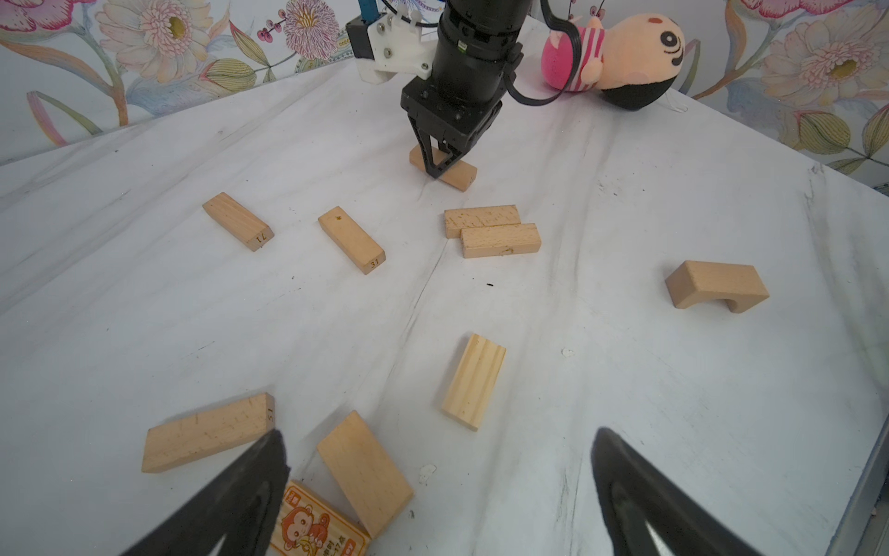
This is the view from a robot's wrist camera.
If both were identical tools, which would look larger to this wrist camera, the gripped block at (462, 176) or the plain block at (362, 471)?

the plain block

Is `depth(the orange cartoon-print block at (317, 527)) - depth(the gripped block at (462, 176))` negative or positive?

negative

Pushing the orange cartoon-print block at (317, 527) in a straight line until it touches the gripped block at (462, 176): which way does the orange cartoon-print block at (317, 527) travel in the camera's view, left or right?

right

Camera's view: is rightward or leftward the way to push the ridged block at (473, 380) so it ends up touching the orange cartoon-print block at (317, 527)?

leftward

